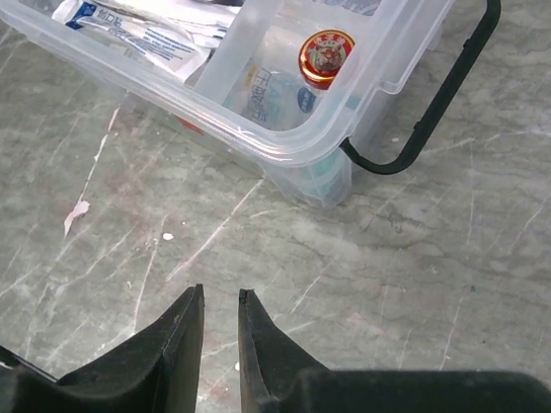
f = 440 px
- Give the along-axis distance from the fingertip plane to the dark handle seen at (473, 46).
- About 13.0 cm.
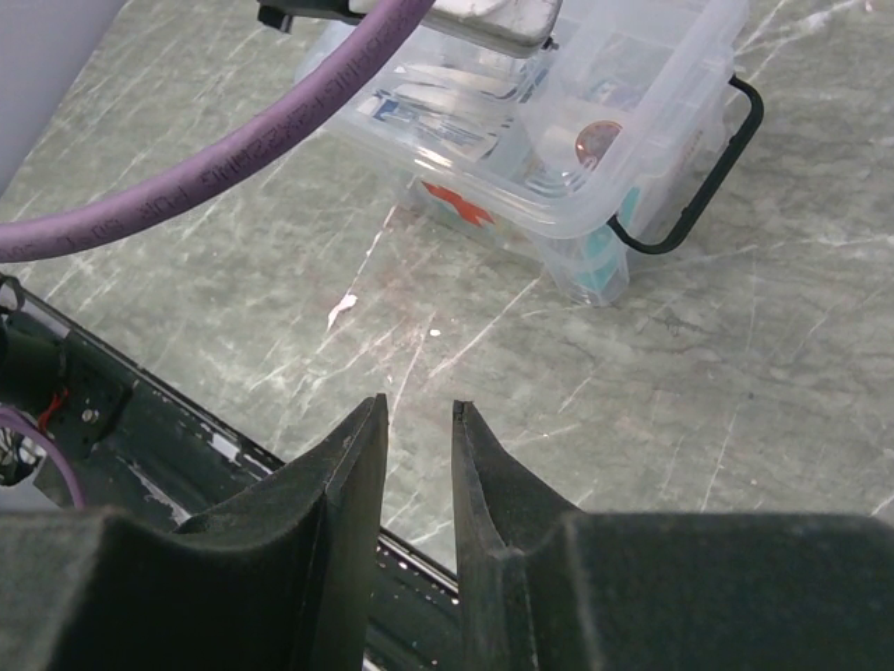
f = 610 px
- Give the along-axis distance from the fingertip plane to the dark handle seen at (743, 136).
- About 20.4 cm.
